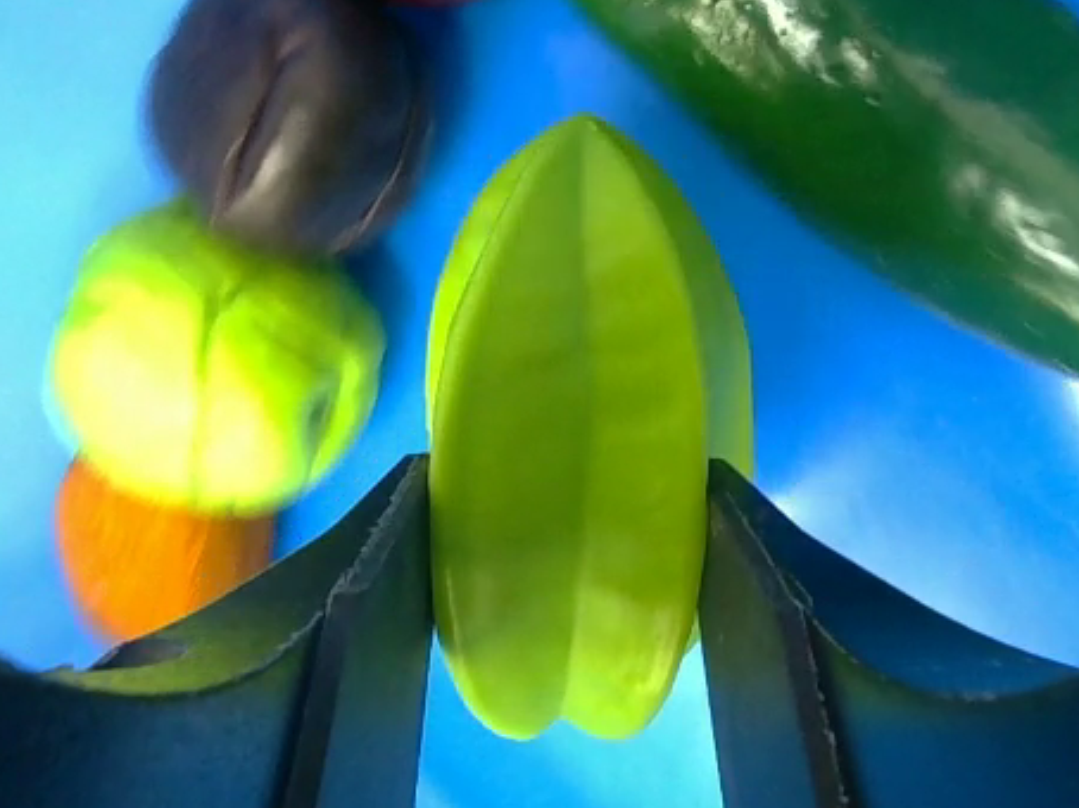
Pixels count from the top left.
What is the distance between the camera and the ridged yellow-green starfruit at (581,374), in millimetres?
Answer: 124 millimetres
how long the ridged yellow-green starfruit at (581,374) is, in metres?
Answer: 0.092 metres
